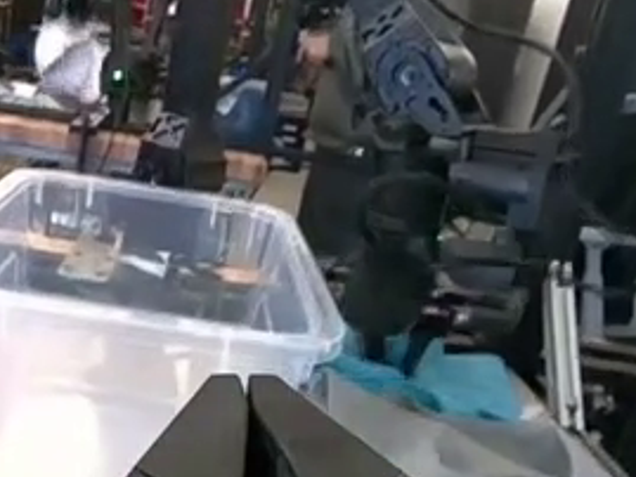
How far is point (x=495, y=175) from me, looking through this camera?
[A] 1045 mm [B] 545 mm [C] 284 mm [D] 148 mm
B
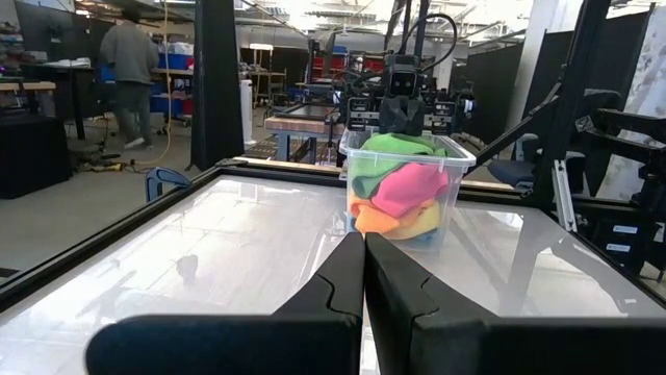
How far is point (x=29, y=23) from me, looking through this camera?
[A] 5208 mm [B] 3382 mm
B
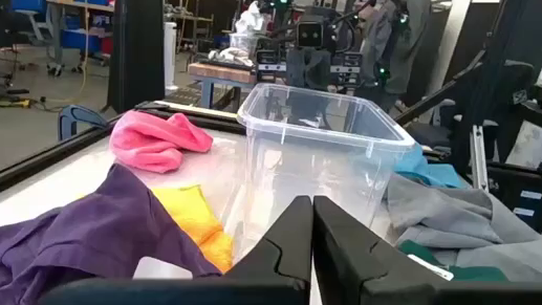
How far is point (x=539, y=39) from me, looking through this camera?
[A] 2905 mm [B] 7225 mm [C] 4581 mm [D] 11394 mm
A
